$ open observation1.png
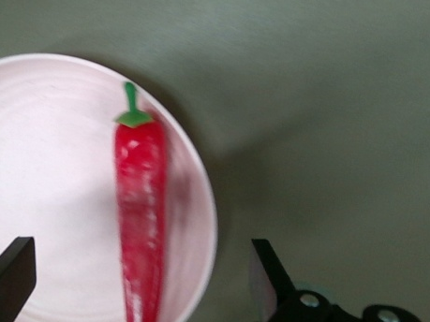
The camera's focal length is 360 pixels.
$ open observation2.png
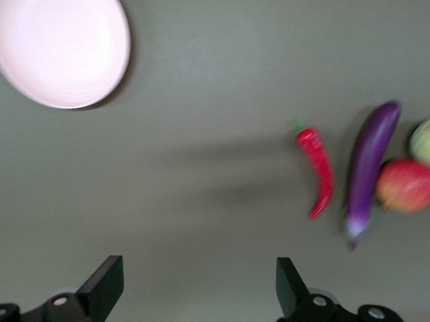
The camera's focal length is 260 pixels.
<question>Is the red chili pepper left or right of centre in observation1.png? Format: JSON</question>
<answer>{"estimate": "left"}</answer>
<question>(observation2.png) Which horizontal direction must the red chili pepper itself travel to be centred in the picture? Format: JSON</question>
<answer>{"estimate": "left"}</answer>
